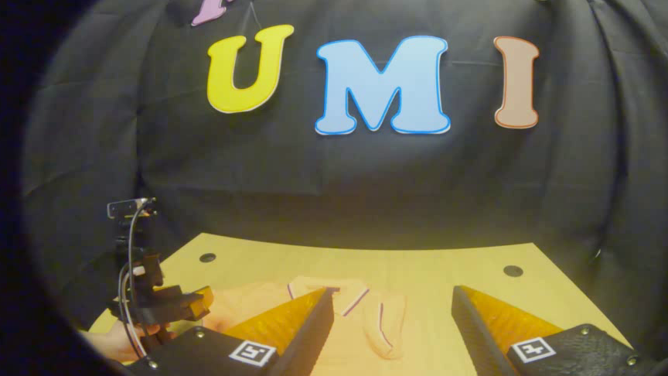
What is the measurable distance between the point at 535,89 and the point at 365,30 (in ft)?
1.757

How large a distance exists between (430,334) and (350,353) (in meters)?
0.151

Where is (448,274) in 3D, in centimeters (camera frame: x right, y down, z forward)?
(27.2, 24.7, 53.0)

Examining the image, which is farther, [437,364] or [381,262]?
[381,262]

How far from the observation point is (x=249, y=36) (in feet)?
2.125

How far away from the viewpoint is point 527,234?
1.935 feet

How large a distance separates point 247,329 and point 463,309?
0.116 m

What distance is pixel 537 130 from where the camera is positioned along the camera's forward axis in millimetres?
511

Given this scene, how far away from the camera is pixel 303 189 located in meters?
0.710

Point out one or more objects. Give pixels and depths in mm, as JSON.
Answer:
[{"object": "folded sleeve", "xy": [386, 325], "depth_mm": 375}, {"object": "shirt", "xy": [359, 371], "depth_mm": 293}]

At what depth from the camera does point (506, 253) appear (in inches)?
22.25

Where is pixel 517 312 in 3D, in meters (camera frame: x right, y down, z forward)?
(0.087, 0.074, 0.084)

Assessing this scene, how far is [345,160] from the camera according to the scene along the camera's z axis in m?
0.666

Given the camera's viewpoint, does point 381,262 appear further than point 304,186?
No

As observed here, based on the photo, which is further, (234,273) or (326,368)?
(234,273)

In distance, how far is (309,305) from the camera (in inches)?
5.11

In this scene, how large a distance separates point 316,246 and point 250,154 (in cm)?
37.5

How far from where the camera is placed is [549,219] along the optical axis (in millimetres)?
551
